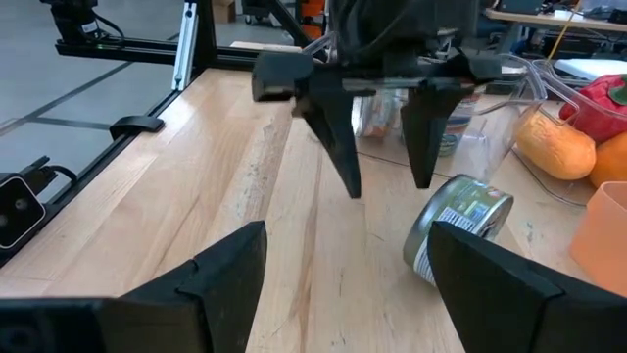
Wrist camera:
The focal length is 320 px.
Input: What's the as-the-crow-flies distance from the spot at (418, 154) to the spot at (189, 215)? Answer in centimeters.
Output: That's roughly 22.2 centimeters.
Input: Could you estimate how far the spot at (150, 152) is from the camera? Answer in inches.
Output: The spot at (150, 152) sits about 15.8 inches away.
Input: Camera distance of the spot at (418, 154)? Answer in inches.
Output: It's 9.6 inches away.
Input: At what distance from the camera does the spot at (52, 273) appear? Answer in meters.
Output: Its depth is about 0.249 meters.
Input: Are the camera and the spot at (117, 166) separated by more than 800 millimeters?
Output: No
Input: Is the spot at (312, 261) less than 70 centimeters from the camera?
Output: Yes
